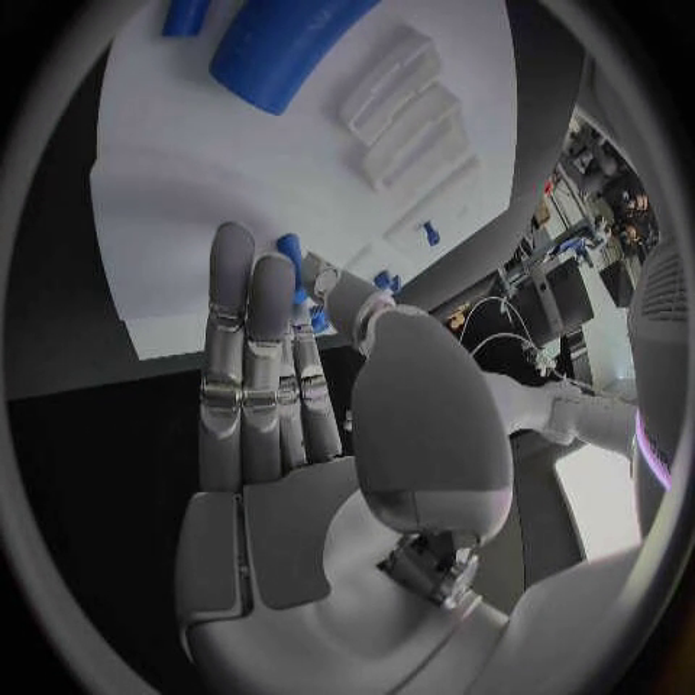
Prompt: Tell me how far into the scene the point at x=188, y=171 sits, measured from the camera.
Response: 6.6cm

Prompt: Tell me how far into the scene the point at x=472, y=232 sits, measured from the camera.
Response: 24.7cm

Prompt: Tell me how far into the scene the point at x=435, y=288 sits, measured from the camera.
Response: 47.0cm

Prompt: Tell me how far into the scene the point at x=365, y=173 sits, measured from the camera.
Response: 11.6cm

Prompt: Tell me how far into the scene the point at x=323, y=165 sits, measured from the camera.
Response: 10.2cm

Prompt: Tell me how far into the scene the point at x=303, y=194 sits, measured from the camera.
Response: 11.5cm

